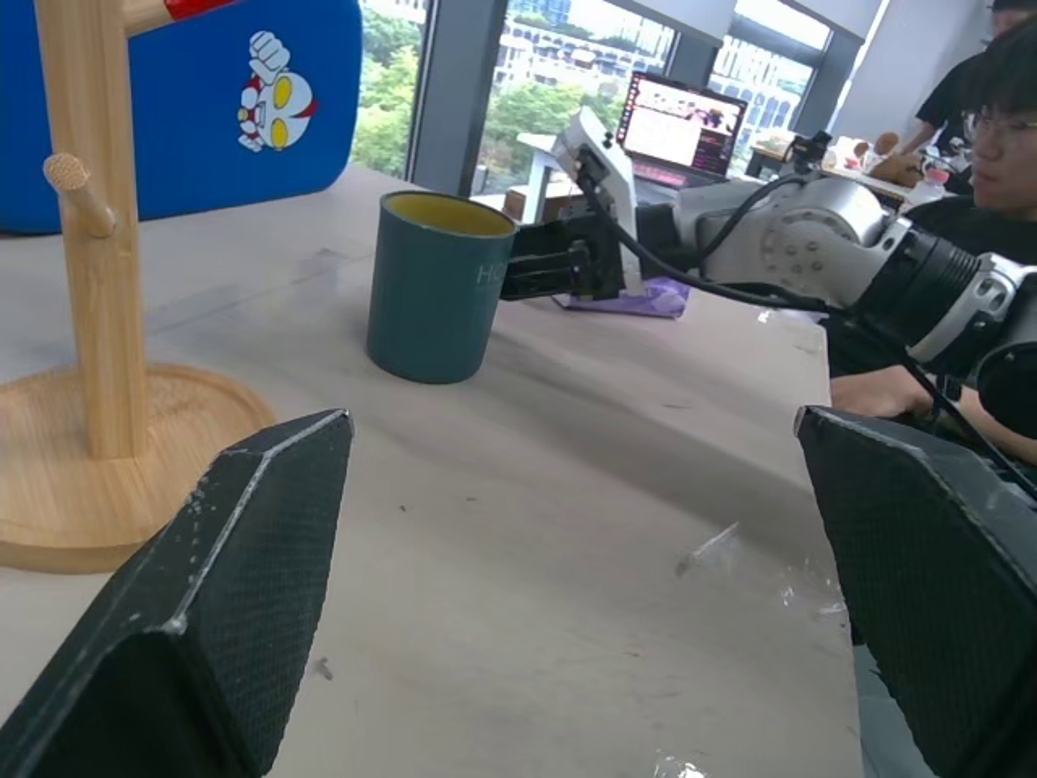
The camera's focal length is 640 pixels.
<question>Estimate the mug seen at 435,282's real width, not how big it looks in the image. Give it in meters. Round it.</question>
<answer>Around 0.07 meters.</answer>
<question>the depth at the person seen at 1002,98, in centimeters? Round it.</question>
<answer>Around 81 centimeters.</answer>
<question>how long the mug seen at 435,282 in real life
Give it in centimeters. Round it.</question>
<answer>Around 11 centimeters.</answer>
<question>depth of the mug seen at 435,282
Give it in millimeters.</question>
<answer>Around 347 millimeters.</answer>
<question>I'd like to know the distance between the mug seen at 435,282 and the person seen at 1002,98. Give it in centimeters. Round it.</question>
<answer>Around 87 centimeters.</answer>
